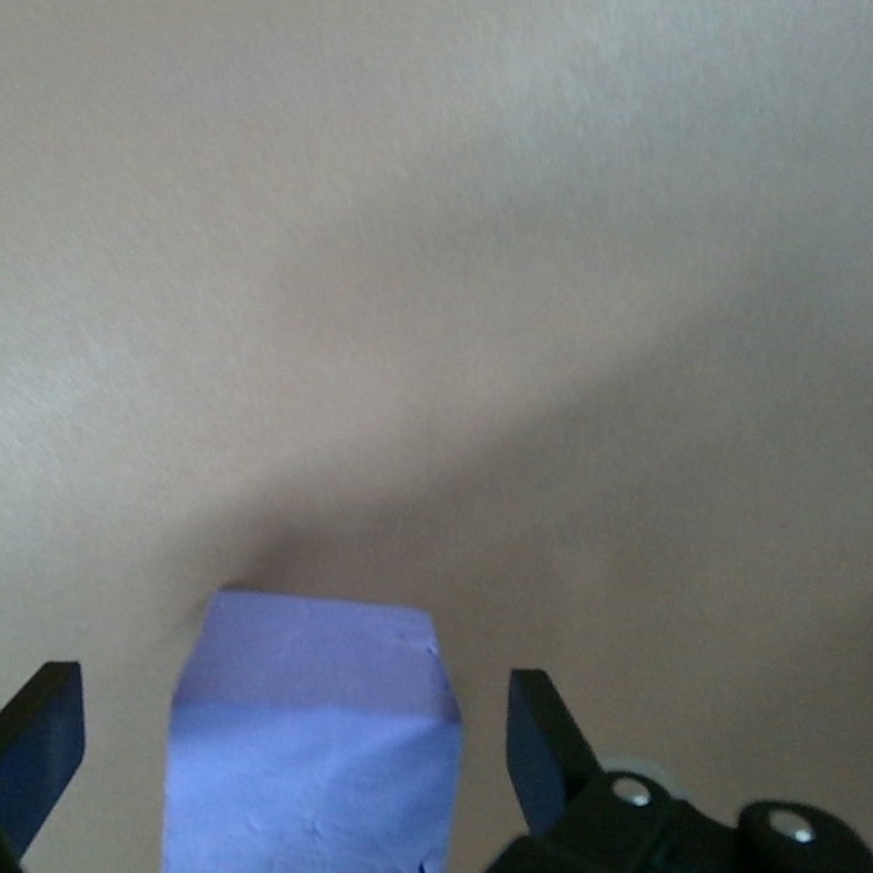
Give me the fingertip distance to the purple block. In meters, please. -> 0.020
